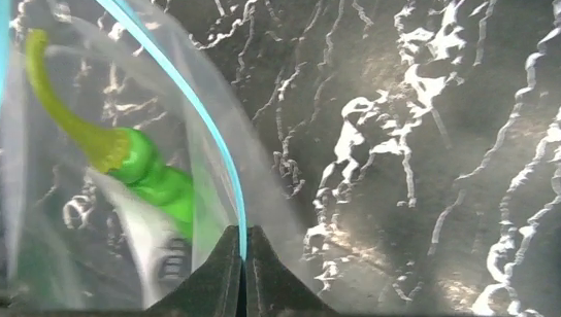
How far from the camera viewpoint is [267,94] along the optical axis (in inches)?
14.18

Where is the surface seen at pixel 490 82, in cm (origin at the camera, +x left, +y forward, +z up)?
(-14.7, 32.7, 5.3)

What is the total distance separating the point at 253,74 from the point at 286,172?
0.272 ft

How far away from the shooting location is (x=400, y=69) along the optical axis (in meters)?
0.339

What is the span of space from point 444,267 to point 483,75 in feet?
0.466

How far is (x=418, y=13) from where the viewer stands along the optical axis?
33.4 centimetres

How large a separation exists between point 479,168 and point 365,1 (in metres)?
0.148

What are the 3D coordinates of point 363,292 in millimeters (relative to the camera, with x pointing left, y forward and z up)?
(-65, 354, -106)

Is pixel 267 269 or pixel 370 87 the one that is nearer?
pixel 267 269

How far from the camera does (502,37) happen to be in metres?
0.324

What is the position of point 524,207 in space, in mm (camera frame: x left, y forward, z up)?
(-172, 327, -35)

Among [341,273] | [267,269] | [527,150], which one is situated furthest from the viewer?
[341,273]

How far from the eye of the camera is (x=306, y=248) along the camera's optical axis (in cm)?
36.1

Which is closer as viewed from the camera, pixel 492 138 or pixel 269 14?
pixel 492 138

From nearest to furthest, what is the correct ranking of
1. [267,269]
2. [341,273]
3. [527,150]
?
[267,269]
[527,150]
[341,273]

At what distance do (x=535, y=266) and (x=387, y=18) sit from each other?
0.684 ft

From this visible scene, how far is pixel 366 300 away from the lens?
1.159 feet

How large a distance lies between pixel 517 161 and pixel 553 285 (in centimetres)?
9.2

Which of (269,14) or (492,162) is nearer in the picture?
(492,162)

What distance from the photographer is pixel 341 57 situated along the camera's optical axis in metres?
0.347

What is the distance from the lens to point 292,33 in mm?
353

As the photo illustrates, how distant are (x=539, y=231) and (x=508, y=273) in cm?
3.7

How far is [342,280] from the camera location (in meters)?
0.356
